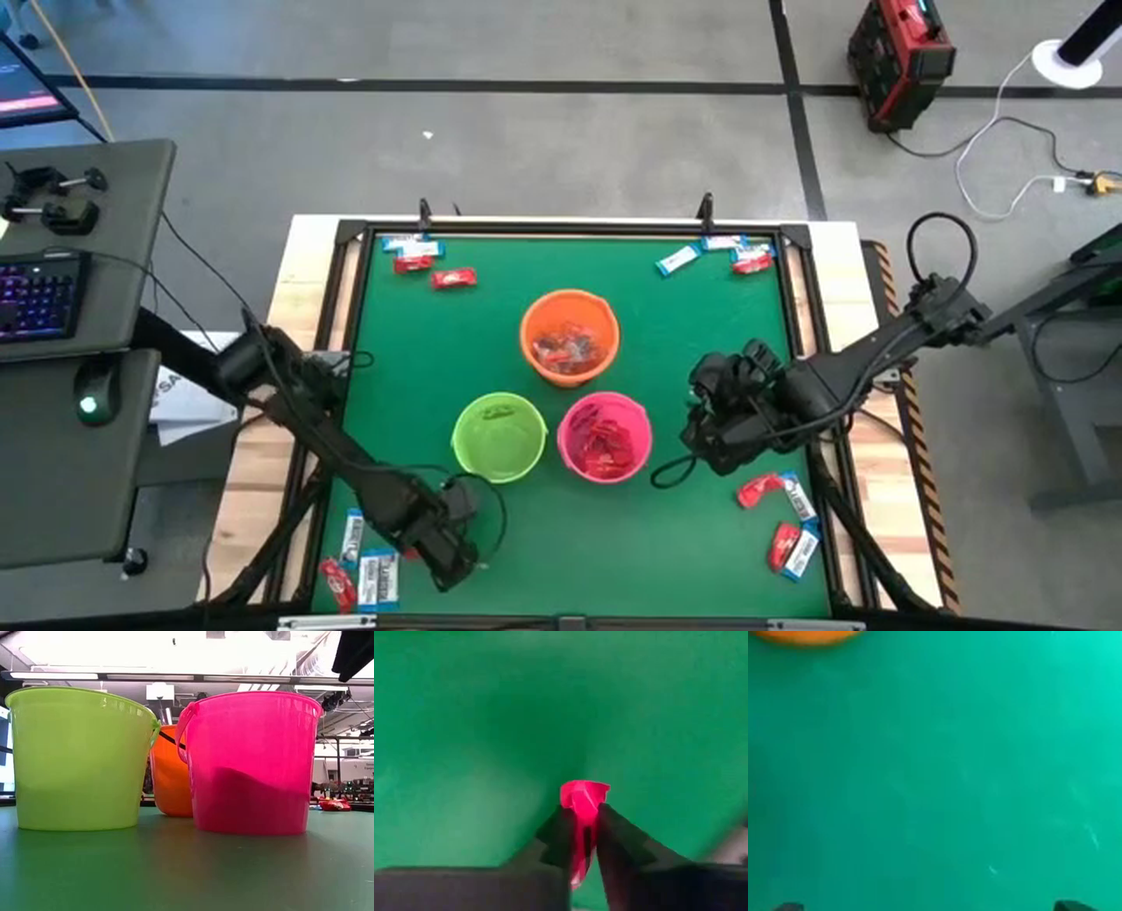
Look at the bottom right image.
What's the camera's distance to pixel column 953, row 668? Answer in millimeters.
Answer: 357 millimeters from the camera.
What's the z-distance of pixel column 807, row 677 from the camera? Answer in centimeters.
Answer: About 33.3 centimeters.
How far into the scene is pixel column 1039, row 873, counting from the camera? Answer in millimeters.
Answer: I'd say 326 millimeters.
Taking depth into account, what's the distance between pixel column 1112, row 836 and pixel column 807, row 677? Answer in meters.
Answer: Close to 0.211 meters.
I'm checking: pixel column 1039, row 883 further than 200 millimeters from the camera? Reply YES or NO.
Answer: YES
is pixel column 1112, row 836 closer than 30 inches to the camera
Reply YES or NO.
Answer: YES
